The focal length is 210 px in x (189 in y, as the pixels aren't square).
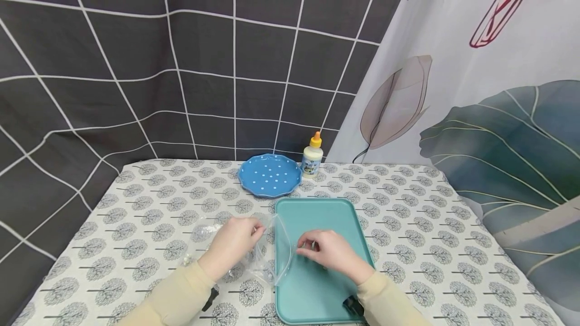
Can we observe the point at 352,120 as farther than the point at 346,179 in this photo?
No

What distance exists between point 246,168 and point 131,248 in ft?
1.141

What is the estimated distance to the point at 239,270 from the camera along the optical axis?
45.4 centimetres

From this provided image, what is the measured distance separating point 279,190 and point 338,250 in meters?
0.282

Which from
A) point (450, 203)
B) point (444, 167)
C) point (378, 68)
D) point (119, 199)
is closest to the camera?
point (378, 68)

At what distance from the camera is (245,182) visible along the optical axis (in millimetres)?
632

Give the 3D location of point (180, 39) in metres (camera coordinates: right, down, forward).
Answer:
(-0.215, -0.277, 0.429)

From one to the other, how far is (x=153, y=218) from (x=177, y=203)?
65mm

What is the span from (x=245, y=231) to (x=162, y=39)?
0.426m

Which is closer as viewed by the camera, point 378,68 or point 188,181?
point 378,68

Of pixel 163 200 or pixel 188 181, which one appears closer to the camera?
pixel 163 200

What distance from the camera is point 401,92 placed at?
1.749ft

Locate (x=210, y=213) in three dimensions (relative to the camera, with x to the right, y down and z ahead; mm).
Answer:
(-196, 144, 550)

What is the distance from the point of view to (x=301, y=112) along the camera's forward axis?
1.940 feet

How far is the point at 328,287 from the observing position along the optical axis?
0.438 metres

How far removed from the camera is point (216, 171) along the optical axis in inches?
26.11

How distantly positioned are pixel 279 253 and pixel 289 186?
220 millimetres

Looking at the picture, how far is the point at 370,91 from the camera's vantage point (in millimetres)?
553

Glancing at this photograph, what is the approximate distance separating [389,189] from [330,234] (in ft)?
1.151

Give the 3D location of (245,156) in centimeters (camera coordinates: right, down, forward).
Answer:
(-14.0, -2.3, 70.7)

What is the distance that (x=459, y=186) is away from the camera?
68.3cm

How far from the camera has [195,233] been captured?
506 millimetres

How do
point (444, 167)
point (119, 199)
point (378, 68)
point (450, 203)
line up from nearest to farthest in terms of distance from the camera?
1. point (378, 68)
2. point (119, 199)
3. point (450, 203)
4. point (444, 167)
